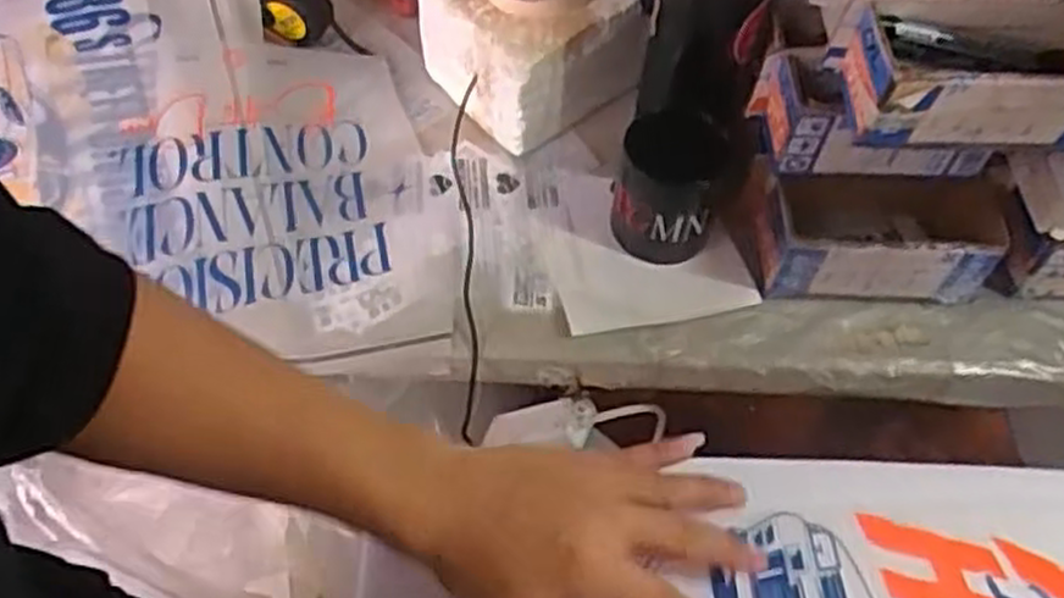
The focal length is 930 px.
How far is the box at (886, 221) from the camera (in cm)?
70.2
